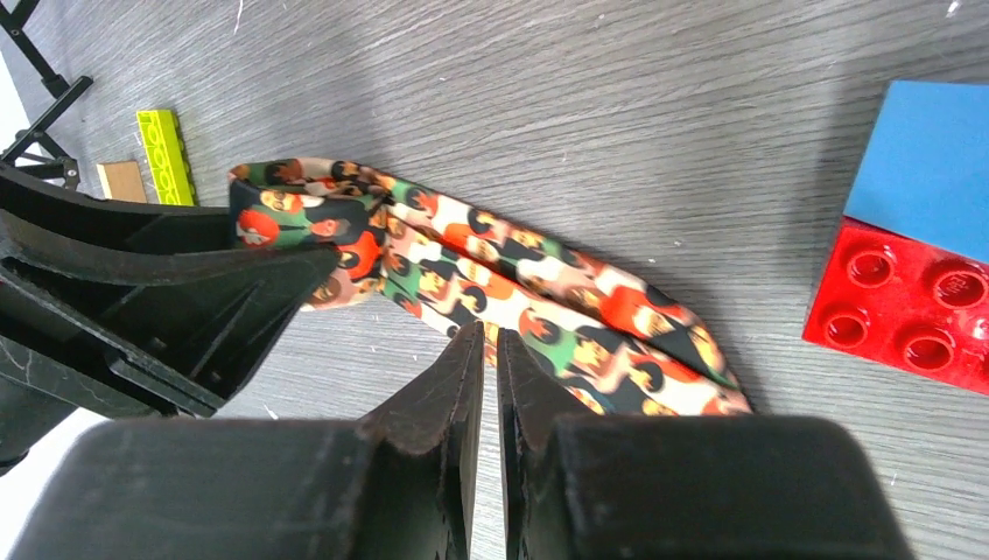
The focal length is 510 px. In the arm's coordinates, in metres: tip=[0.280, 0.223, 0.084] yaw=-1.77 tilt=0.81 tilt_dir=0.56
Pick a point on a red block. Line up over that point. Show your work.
Red block: pixel (900, 302)
Spot straight below the gripper: (584, 282)
Gap right in the image ≈ 0.095 m
Gap up in the image ≈ 0.022 m (as if seen from straight overhead; perspective puts the point's pixel below the landing spot)
Image right, in the arm's axes = (cos(yaw), sin(yaw)) = (cos(-1.77), sin(-1.77)) = (-0.198, -0.980)
Image up, in the arm's axes = (-sin(yaw), cos(yaw)) = (0.980, -0.198)
Move = gap right * image right + gap up * image up = 0.095 * (-0.198, -0.980) + 0.022 * (0.980, -0.198) = (0.003, -0.097) m
New position = tip + move = (0.280, 0.223) + (0.003, -0.097) = (0.283, 0.126) m
Distance to move = sqrt(0.003^2 + (-0.097)^2) = 0.097 m
Lined up before the move (within 0.02 m)? 0.097 >= 0.02, so no
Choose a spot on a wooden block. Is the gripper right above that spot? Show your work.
Wooden block: pixel (121, 181)
Spot straight below the gripper: (584, 282)
Gap right in the image ≈ -0.402 m
Gap up in the image ≈ 0.009 m
Image right, in the arm's axes = (cos(yaw), sin(yaw)) = (cos(-1.77), sin(-1.77)) = (-0.198, -0.980)
Image up, in the arm's axes = (-sin(yaw), cos(yaw)) = (0.980, -0.198)
Move = gap right * image right + gap up * image up = -0.402 * (-0.198, -0.980) + 0.009 * (0.980, -0.198) = (0.088, 0.392) m
New position = tip + move = (0.280, 0.223) + (0.088, 0.392) = (0.368, 0.615) m
Distance to move = sqrt(0.088^2 + 0.392^2) = 0.402 m
Lined up (within 0.02 m)? 0.402 >= 0.02, so no
